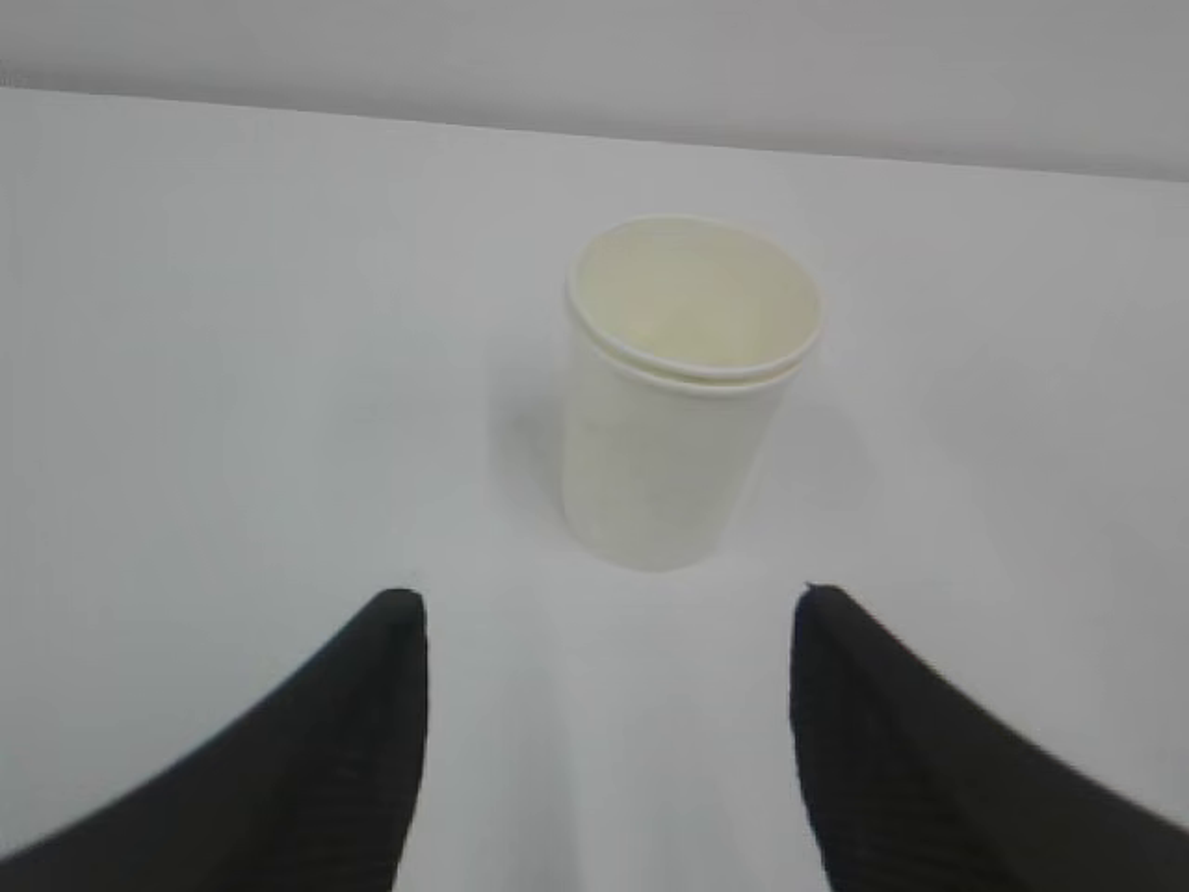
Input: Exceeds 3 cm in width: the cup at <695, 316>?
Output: yes
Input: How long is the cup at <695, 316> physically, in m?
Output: It measures roughly 0.103 m.
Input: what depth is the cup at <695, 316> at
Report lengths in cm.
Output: Its depth is about 27.2 cm.
